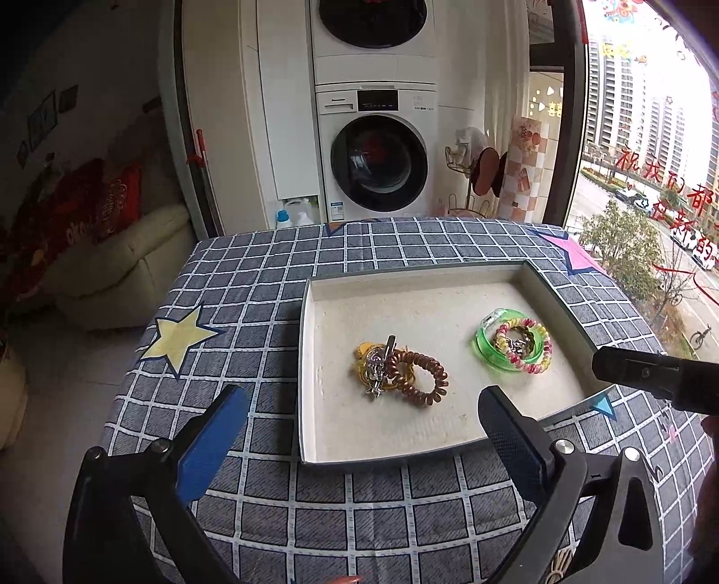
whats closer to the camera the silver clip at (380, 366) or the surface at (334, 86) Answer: the silver clip at (380, 366)
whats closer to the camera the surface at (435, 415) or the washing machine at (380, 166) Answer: the surface at (435, 415)
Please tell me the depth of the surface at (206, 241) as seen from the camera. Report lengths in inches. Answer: 19.1in
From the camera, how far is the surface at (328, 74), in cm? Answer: 95.5cm
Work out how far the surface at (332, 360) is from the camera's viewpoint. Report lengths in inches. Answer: 10.5in
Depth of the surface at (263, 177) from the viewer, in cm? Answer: 110.3cm
